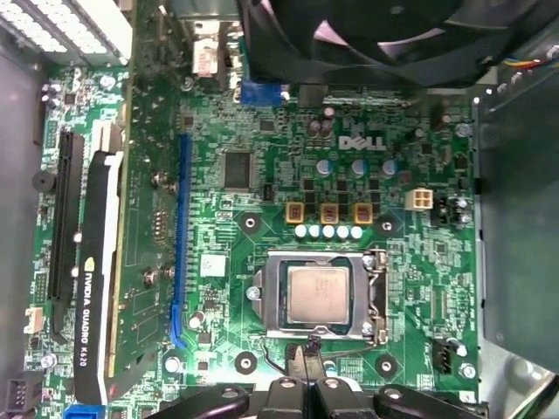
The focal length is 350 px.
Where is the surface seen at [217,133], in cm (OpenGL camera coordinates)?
(-3.4, 4.5, -19.6)

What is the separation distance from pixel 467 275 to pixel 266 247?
11.2 cm

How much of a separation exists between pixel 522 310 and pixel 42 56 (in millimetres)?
284

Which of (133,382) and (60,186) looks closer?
(133,382)

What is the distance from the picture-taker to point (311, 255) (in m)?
0.187

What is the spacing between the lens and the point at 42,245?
0.188m

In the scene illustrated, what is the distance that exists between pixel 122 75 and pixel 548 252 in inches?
9.26

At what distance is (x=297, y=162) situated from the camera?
195mm

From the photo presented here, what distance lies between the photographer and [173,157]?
17.0cm

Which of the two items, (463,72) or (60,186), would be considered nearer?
(463,72)

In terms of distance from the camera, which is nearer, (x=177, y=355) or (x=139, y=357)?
(x=139, y=357)

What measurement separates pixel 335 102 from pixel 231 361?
15.5 centimetres

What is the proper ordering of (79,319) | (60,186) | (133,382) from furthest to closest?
(60,186)
(133,382)
(79,319)

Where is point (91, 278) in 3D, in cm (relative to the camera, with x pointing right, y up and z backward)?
(-6.4, -2.2, -11.8)

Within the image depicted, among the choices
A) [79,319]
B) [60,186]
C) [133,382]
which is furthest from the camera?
[60,186]

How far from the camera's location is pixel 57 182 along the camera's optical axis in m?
0.183

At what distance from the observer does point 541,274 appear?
15.4 centimetres

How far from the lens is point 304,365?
128mm

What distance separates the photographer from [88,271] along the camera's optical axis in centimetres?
11.9

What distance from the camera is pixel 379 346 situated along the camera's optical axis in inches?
7.33

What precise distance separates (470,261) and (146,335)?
170mm

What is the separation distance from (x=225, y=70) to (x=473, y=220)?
0.162m

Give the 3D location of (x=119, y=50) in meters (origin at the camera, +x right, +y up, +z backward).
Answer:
(-0.085, 0.088, -0.184)
